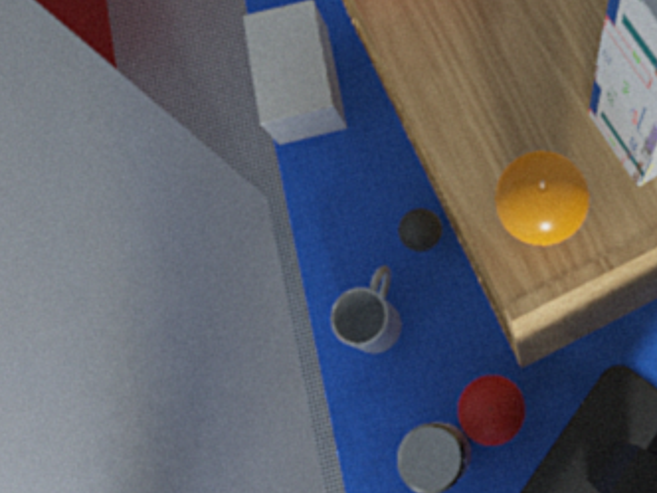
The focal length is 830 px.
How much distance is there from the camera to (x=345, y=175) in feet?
3.75

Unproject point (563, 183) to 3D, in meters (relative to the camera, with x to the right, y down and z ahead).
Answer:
(0.146, -0.039, 0.508)

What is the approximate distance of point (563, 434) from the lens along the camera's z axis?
39.42 inches

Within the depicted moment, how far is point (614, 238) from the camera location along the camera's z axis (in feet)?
1.80

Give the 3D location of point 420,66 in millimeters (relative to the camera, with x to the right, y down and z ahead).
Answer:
(66, -132, 605)

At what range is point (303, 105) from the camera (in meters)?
1.08

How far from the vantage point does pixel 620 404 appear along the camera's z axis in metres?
0.99

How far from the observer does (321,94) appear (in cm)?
108.3

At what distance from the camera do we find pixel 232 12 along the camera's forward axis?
2290 mm

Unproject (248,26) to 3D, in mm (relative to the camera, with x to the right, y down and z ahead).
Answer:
(-106, -292, 1126)

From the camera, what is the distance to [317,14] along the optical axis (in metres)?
1.13

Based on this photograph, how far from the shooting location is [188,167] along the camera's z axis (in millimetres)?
1639

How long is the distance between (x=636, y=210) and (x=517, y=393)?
1.558 ft
